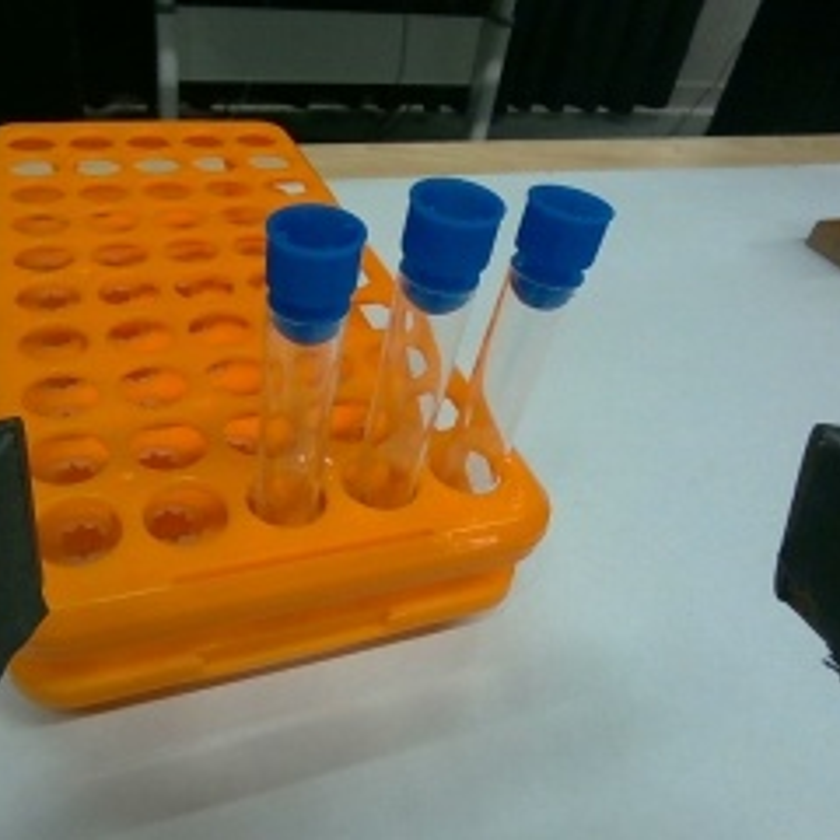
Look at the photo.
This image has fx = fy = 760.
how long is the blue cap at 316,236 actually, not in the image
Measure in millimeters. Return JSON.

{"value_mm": 23}

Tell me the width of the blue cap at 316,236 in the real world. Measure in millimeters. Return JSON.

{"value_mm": 14}

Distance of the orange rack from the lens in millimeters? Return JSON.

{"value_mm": 153}

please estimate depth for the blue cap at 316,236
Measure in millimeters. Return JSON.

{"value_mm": 126}

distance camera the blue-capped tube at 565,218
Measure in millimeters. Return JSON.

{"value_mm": 135}

